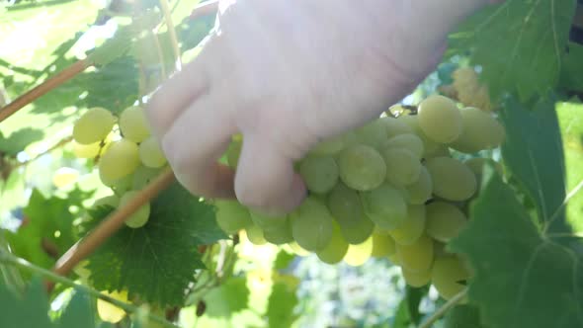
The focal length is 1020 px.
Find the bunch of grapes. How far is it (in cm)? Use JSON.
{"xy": [384, 193], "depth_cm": 45.6}
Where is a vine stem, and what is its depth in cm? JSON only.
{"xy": [111, 224], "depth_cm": 50.4}
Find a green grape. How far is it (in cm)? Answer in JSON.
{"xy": [311, 225], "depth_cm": 45.4}
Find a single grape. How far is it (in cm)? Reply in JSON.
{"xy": [478, 131], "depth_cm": 49.2}
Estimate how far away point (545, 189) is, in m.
0.430
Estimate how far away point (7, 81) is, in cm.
61.1
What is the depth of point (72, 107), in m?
0.618
